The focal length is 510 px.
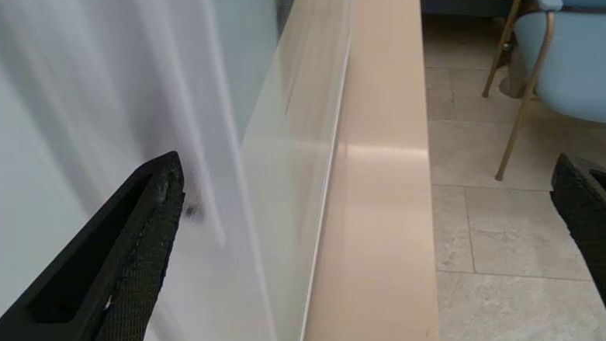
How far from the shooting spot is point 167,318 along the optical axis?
18.6 cm

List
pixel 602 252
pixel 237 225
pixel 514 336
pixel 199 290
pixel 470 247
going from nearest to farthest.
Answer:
1. pixel 602 252
2. pixel 237 225
3. pixel 199 290
4. pixel 514 336
5. pixel 470 247

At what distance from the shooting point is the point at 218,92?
111mm

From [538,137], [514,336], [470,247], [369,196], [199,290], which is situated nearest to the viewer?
[199,290]

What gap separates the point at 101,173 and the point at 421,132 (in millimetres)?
358

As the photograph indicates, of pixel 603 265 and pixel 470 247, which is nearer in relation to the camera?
pixel 603 265

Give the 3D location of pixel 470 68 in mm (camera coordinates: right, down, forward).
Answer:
(671, -407, 1997)

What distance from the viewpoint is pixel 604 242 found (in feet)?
0.335

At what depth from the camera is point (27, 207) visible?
0.150 metres

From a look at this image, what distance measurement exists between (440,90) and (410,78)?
4.790ft

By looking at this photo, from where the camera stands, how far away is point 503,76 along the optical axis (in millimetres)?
1936

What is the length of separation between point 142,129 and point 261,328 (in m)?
0.098

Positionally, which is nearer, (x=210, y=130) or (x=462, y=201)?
(x=210, y=130)

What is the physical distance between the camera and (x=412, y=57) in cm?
53.7

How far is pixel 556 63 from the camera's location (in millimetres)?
1364

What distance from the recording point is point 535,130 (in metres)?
1.762

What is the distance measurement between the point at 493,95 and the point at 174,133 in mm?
1934

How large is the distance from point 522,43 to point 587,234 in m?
1.518

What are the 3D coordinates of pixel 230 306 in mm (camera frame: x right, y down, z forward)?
(-25, 47, 175)

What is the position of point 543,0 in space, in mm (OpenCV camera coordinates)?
(602, -425, 1244)

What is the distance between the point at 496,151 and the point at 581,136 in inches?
13.51

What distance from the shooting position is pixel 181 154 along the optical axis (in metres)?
0.124

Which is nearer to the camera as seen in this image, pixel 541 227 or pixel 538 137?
pixel 541 227
